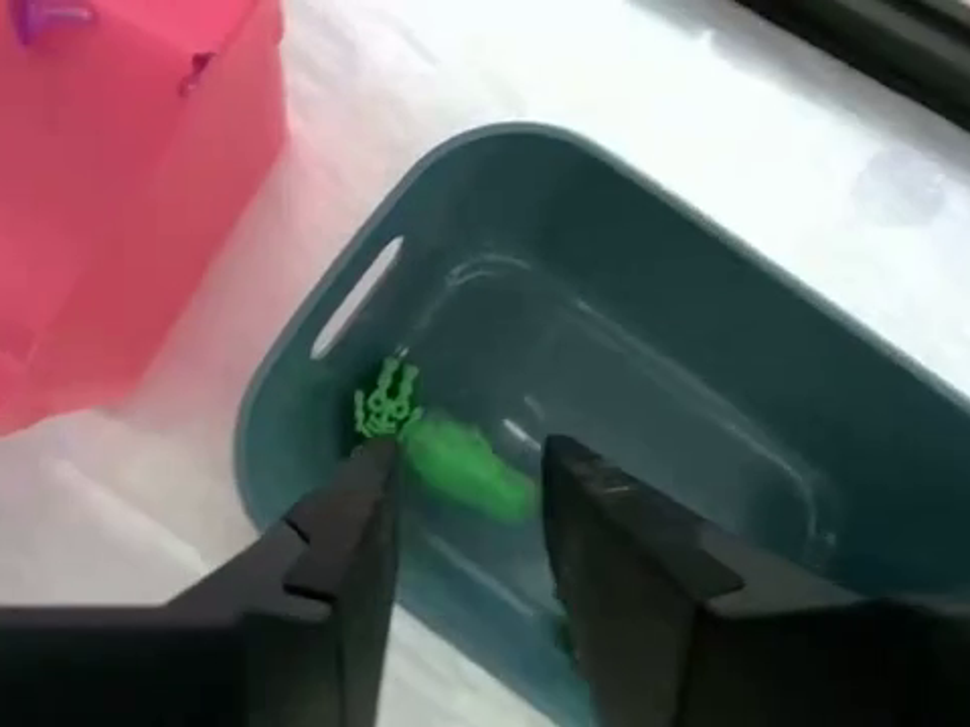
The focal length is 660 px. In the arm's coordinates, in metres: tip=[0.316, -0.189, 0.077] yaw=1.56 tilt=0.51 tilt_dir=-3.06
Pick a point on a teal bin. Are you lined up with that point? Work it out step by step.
Teal bin: pixel (833, 436)
Where the gripper would land: (479, 468)
Offset right in the image ≈ 0.086 m
Offset up in the image ≈ 0.007 m
Image right, in the arm's axes = (cos(yaw), sin(yaw)) = (cos(1.56), sin(1.56)) = (0.011, 1.000)
Image up, in the arm's axes = (-sin(yaw), cos(yaw)) = (-1.000, 0.011)
Move = offset right × image right + offset up × image up = 0.086 × (0.011, 1.000) + 0.007 × (-1.000, 0.011) = (-0.006, 0.086) m
Target = tip + move = (0.316, -0.189) + (-0.006, 0.086) = (0.310, -0.103) m
Length of the move = √((-0.006)² + 0.086²) = 0.086 m
Lined up (within 0.02 m)? 0.086 ≥ 0.02, so no
